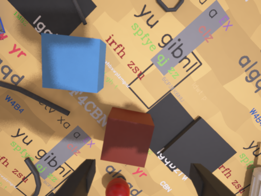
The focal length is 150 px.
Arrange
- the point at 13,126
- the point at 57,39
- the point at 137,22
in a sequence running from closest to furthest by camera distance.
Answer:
the point at 57,39 → the point at 137,22 → the point at 13,126

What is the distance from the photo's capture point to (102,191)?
0.231 meters

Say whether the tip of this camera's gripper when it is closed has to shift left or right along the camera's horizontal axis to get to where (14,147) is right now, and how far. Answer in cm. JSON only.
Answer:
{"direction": "left", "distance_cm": 17.4}

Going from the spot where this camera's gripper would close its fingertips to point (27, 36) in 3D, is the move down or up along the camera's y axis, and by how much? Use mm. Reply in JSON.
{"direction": "up", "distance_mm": 135}

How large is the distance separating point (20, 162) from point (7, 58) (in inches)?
5.77

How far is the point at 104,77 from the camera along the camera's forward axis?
0.195 m

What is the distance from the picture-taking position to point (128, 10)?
178mm

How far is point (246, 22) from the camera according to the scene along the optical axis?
0.591 feet

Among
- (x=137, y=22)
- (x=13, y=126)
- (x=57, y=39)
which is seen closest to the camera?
(x=57, y=39)

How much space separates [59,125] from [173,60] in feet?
0.567

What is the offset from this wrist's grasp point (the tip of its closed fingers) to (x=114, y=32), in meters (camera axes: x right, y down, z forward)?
(-0.030, -0.139, 0.049)

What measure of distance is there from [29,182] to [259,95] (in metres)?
0.345

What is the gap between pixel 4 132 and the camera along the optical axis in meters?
0.212

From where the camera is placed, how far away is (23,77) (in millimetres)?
196

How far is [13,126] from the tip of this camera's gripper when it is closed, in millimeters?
188

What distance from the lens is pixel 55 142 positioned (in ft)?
0.704

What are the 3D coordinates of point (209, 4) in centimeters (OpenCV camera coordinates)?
(9.1, -10.7, 17.6)

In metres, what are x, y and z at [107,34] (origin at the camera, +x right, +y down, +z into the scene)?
(-0.028, -0.076, 0.184)

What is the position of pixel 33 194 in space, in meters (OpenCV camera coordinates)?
(-0.145, 0.143, 0.228)

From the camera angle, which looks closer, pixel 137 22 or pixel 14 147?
pixel 137 22

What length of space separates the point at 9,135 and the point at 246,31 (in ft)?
1.097

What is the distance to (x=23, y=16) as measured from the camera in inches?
7.11

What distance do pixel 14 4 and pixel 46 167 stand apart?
0.214m

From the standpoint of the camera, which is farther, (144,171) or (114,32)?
(144,171)

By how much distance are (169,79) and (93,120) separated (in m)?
0.113

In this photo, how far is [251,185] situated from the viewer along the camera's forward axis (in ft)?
0.708

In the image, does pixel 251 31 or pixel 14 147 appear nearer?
pixel 251 31
